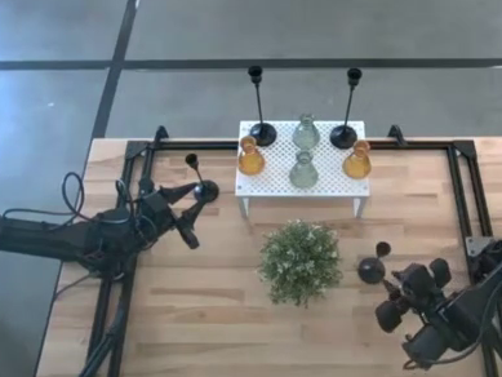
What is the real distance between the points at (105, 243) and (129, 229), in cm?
7.0
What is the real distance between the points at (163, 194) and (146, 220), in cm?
7.0
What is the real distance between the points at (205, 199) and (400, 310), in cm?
46.5
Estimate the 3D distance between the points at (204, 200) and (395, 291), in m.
0.44
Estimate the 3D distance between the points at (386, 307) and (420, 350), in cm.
11.3
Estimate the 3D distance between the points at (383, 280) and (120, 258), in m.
0.56
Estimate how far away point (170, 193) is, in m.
0.87
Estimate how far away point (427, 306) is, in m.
0.78
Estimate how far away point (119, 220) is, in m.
0.75
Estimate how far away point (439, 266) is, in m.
0.84
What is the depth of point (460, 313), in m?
0.68
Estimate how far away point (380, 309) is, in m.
0.81
